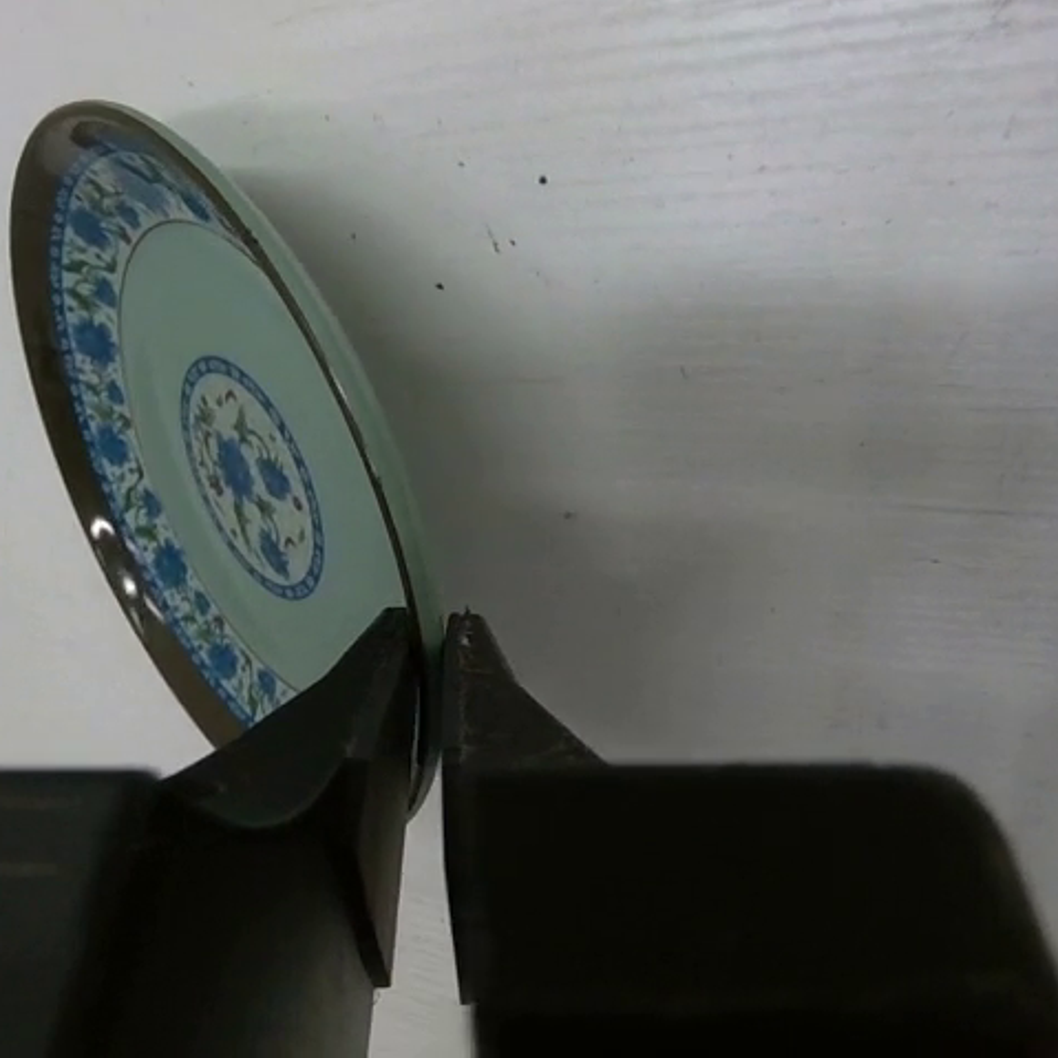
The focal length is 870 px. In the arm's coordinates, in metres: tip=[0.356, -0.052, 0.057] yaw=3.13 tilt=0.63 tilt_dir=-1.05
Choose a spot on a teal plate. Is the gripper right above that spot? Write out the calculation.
Teal plate: at (226, 451)
Spot straight below the gripper: (514, 543)
Offset right in the picture ~ -0.061 m
Offset up in the picture ~ 0.019 m
Picture right, in the arm's axes = (cos(yaw), sin(yaw)) = (cos(3.13), sin(3.13)) = (-1.000, 0.012)
Picture up, in the arm's axes = (-sin(yaw), cos(yaw)) = (-0.012, -1.000)
Move = offset right * picture right + offset up * picture up = -0.061 * (-1.000, 0.012) + 0.019 * (-0.012, -1.000) = (0.061, -0.020) m
Goal = tip + move = (0.356, -0.052) + (0.061, -0.020) = (0.417, -0.072) m
Distance to move = sqrt(0.061**2 + (-0.020)**2) = 0.064 m
Lined up (within 0.02 m)? 0.064 >= 0.02, so no
